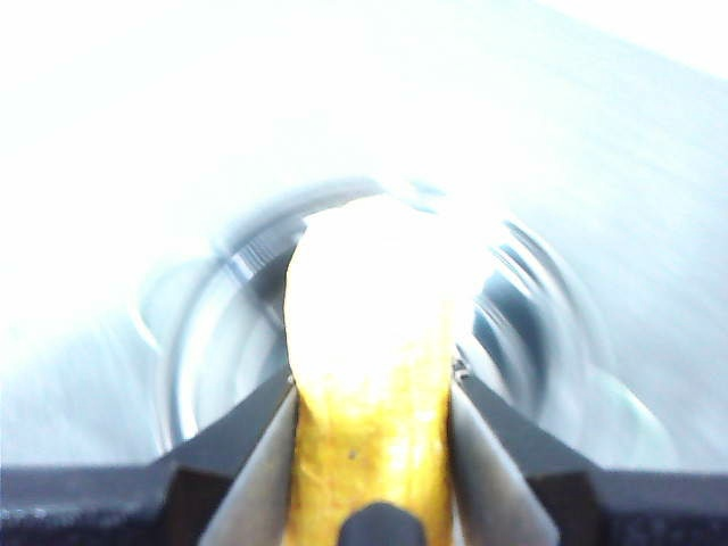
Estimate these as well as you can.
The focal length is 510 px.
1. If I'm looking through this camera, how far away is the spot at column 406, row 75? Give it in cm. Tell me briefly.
The spot at column 406, row 75 appears at a camera distance of 54.5 centimetres.
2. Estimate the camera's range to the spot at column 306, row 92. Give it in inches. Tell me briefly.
The spot at column 306, row 92 has a depth from the camera of 21.3 inches.
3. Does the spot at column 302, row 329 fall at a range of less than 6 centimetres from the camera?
No
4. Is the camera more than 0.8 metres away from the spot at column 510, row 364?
No
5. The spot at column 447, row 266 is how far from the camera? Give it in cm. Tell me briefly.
Looking through the camera, the spot at column 447, row 266 is about 11.2 centimetres away.
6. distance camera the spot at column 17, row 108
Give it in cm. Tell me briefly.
The spot at column 17, row 108 lies at roughly 55.1 centimetres from the camera.
